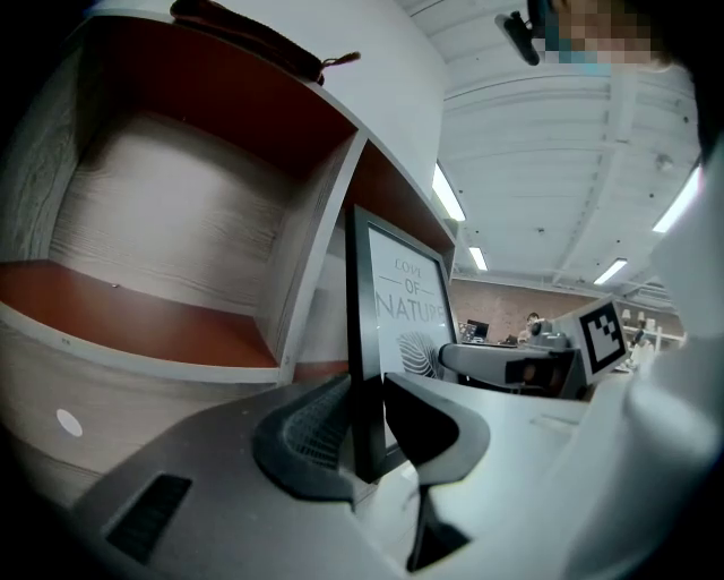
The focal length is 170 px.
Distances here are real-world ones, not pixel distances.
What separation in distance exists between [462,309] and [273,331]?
17.950 ft

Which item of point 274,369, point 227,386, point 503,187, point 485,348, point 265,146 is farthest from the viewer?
point 503,187

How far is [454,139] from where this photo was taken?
4.072 ft

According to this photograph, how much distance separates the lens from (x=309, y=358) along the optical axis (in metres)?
0.263

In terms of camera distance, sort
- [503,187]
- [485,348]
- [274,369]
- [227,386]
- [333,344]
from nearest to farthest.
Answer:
[274,369], [485,348], [227,386], [333,344], [503,187]

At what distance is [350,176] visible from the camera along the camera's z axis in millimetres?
121

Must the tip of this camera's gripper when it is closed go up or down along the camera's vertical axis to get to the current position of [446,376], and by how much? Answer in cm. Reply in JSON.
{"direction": "down", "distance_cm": 3.7}

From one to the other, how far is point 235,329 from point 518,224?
3.314 meters

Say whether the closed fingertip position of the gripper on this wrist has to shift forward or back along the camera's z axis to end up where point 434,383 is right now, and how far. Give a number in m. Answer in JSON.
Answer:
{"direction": "back", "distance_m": 0.029}

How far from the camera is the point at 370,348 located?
10.5 centimetres

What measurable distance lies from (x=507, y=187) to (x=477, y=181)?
0.371 meters

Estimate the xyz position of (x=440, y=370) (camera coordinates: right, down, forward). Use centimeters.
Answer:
(7.5, 8.1, 15.2)

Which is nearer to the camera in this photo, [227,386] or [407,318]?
[407,318]

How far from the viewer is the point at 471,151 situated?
129.0cm

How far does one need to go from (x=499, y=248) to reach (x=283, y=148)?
13.234ft

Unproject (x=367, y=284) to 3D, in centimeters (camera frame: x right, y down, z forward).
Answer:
(0.2, -0.3, 11.7)

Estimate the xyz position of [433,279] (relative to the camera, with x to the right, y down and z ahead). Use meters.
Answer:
(0.071, -0.010, 0.167)

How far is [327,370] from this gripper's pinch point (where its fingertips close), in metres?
0.182

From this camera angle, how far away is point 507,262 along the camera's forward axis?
10.849 ft

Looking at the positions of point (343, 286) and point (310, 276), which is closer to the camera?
point (310, 276)

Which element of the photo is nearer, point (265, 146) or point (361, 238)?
point (361, 238)

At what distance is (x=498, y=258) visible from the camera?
332.5 cm

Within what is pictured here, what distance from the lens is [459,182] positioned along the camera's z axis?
1803mm

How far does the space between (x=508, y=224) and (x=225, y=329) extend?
332.8 cm

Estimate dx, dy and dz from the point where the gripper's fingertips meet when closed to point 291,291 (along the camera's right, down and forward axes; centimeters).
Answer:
(-6.2, -5.1, 1.1)

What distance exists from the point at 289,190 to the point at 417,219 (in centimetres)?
19.6

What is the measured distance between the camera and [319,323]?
0.269 meters
